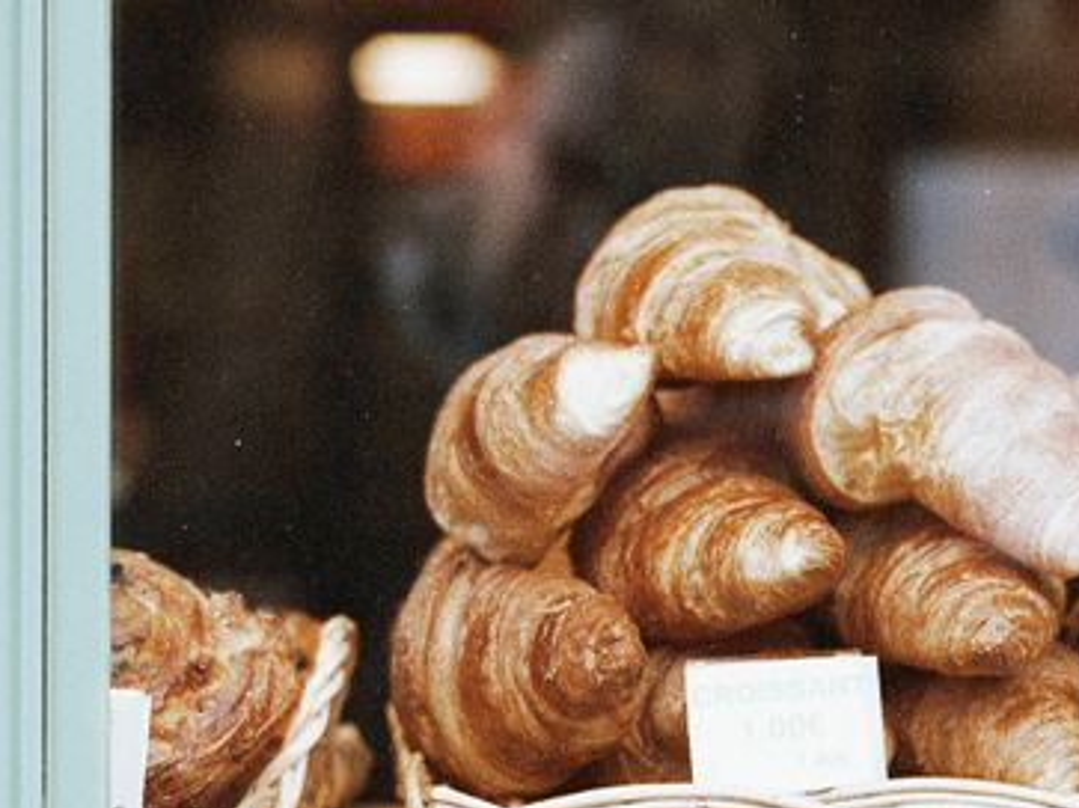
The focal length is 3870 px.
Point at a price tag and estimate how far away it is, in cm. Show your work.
Position in the image: (786, 723)
Edges: (691, 723), (878, 723)
Apparent span = 878 - 691 = 187 px
True span ~ 6.3 cm
Distance = focal length * true span / apparent span = 3870 * 6.3 / 187 = 130.4 cm
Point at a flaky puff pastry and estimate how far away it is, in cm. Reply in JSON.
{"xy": [150, 652], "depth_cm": 128.4}
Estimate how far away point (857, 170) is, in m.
1.51
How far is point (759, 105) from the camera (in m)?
1.51
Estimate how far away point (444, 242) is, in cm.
150.6
